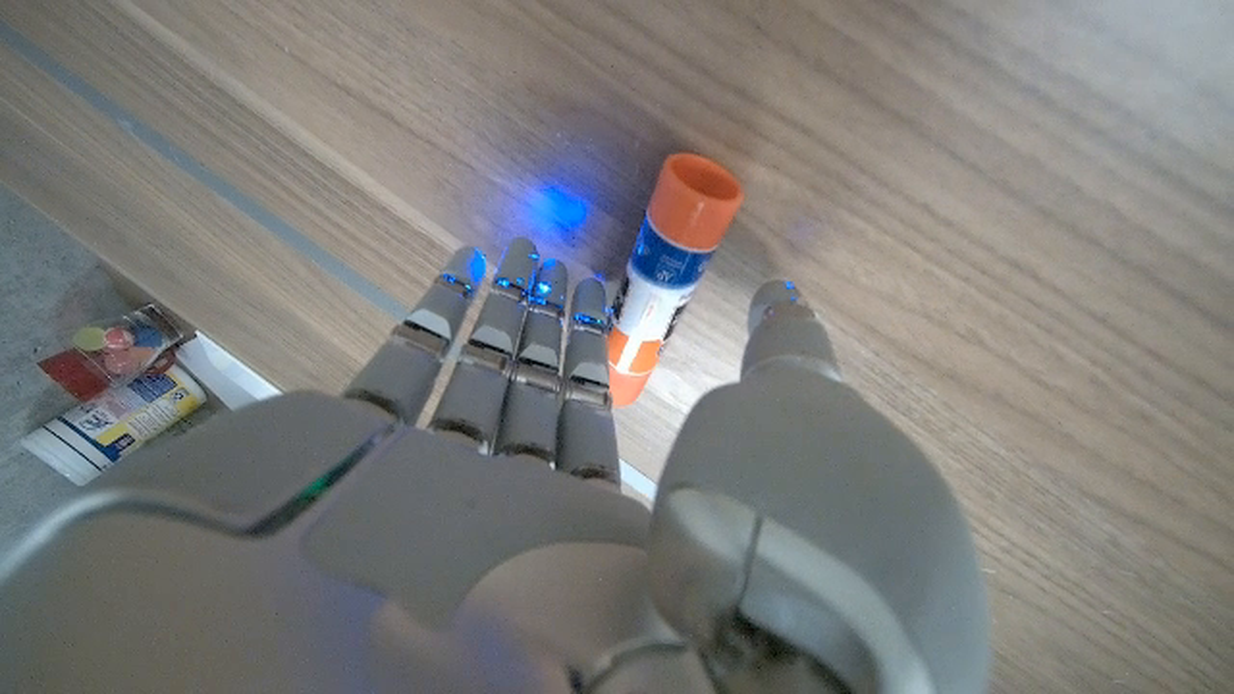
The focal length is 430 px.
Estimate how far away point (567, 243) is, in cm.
19.1
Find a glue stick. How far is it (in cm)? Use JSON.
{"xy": [697, 199], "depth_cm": 12.8}
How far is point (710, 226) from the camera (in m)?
0.134
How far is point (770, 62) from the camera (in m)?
0.123
